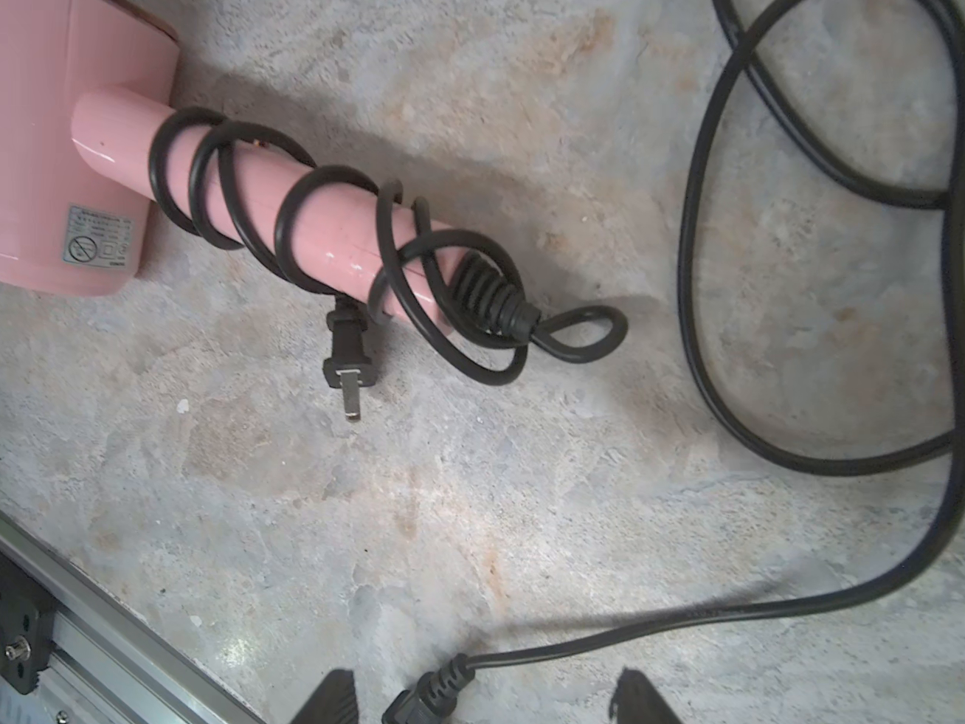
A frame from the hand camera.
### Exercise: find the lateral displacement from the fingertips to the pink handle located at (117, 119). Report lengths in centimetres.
14.1 cm left, approximately.

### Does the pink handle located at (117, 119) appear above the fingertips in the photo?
Yes.

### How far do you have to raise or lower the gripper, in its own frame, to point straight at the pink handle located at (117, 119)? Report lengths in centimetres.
It's 9.6 cm up.

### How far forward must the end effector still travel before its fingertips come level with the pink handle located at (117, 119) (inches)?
6.0 in along the approach axis.

